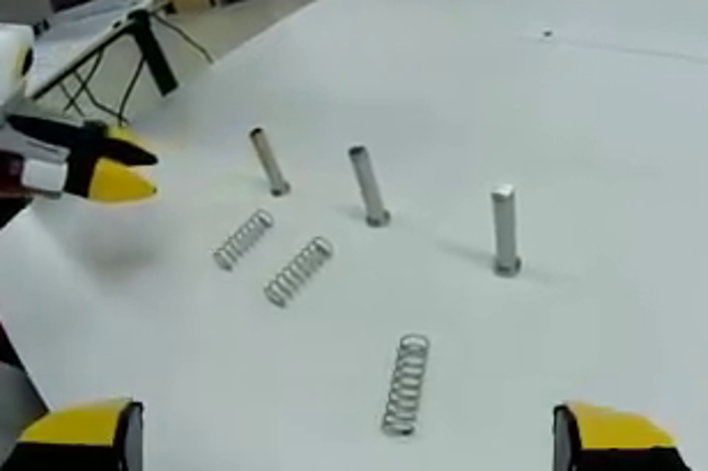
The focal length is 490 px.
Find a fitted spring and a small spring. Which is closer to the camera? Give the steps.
Fitted spring: at (286, 283), depth ≈ 31.3 cm
Small spring: at (260, 224), depth ≈ 37.2 cm
Comparison: 31.3 < 37.2
Closer to the camera: fitted spring
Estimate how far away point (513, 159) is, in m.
0.349
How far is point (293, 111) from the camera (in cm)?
51.8
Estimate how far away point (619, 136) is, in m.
0.333
